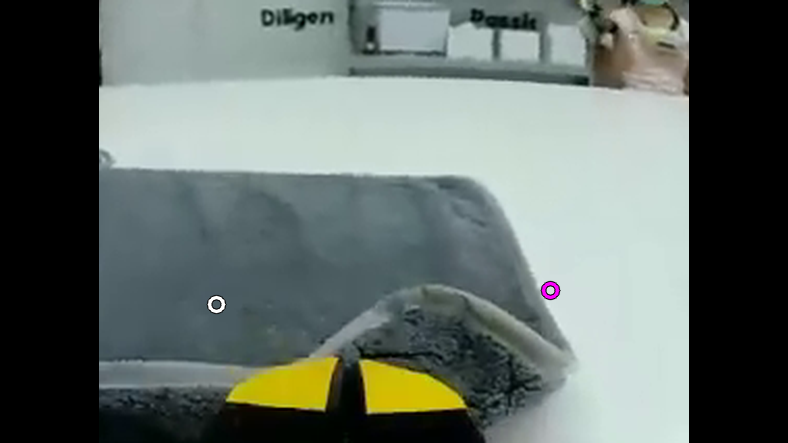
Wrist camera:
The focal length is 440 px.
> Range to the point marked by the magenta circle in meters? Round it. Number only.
0.22
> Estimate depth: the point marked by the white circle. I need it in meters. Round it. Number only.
0.20
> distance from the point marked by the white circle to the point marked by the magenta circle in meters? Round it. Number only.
0.17
